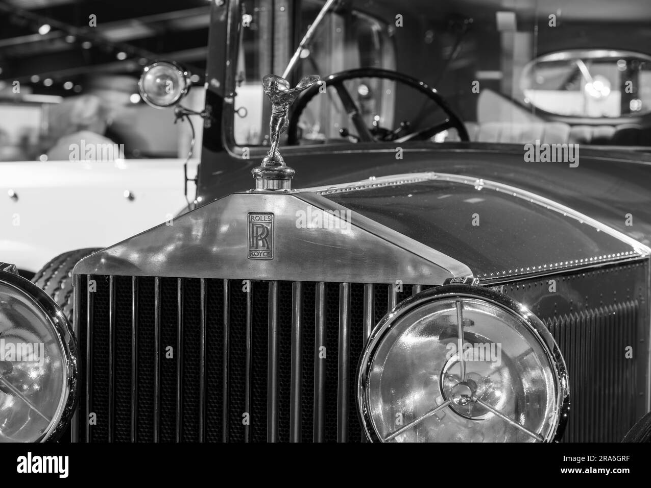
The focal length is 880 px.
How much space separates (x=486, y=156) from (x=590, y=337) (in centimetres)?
69

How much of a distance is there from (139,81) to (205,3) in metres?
11.5

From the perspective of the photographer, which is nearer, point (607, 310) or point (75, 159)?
point (607, 310)

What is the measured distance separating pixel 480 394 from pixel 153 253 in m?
0.70

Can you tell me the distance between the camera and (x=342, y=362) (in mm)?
1719

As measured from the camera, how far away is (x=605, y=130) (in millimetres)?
2799

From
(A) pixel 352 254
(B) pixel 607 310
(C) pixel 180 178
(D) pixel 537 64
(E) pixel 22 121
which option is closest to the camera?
(A) pixel 352 254

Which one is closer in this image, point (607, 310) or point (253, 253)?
point (253, 253)

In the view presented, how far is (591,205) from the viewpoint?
7.95ft

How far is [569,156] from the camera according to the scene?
8.91 ft

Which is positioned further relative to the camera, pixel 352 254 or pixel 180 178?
pixel 180 178

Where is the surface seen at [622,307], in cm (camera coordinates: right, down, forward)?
(78, 16, 230)

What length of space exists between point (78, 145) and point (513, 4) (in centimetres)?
553

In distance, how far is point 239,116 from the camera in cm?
303

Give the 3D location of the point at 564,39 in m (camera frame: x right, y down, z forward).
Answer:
(0.77, -0.66, 2.82)

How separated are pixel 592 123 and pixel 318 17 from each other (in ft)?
3.17

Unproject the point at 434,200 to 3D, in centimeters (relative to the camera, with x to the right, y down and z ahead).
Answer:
(27, -11, 217)

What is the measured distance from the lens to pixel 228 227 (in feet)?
5.65

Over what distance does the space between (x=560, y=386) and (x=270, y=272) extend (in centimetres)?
58

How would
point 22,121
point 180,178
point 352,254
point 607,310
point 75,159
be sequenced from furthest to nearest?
point 22,121
point 75,159
point 180,178
point 607,310
point 352,254

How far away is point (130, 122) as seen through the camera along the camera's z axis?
40.1 feet

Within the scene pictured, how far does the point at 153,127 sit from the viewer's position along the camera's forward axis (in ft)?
40.1

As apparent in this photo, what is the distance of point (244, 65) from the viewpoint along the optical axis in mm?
3048
